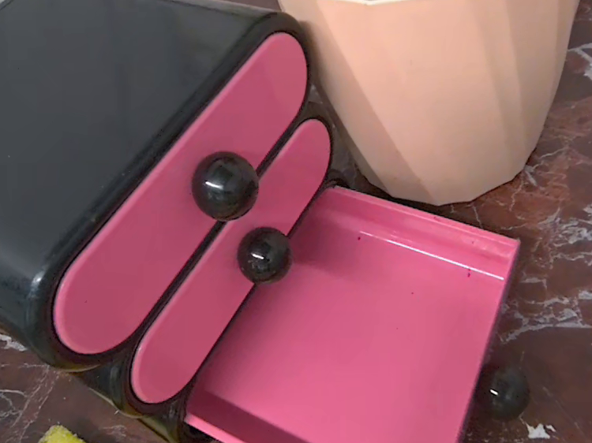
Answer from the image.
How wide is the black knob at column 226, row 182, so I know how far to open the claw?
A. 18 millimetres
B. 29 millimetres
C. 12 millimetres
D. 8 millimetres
B
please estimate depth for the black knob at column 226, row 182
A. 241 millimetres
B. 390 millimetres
A
